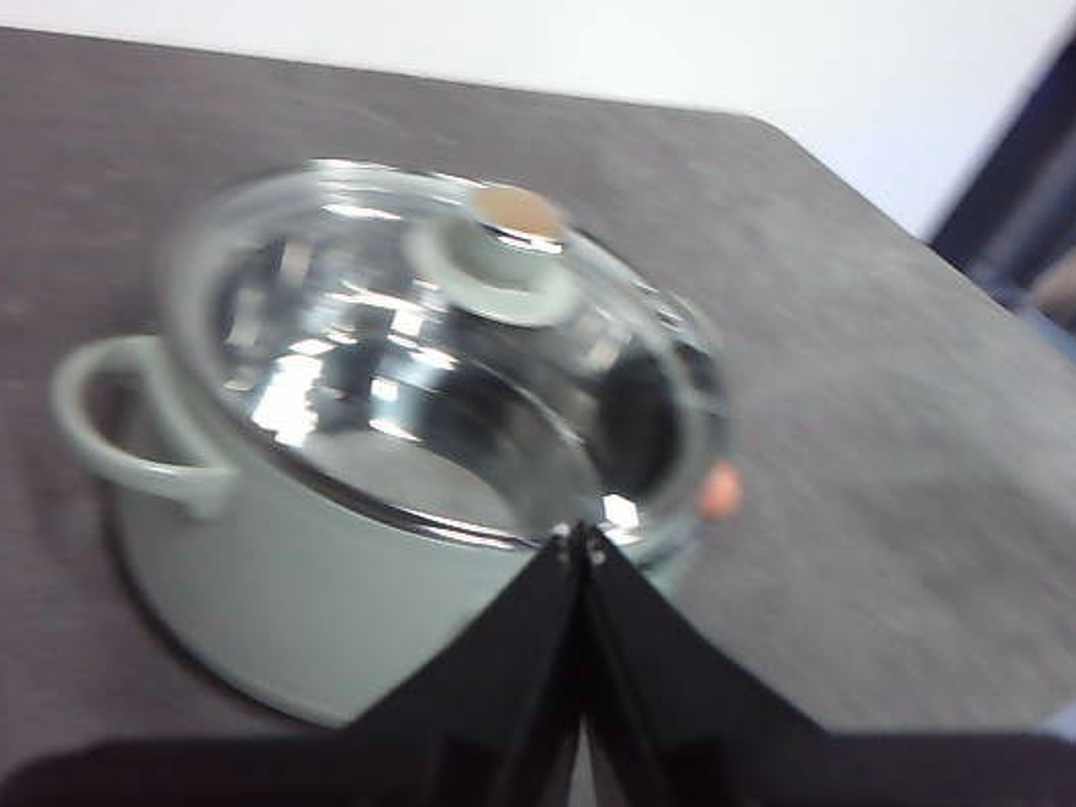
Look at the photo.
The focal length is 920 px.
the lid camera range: 46.4cm.
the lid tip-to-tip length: 23.2cm.
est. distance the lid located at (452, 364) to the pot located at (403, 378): 2.7cm.
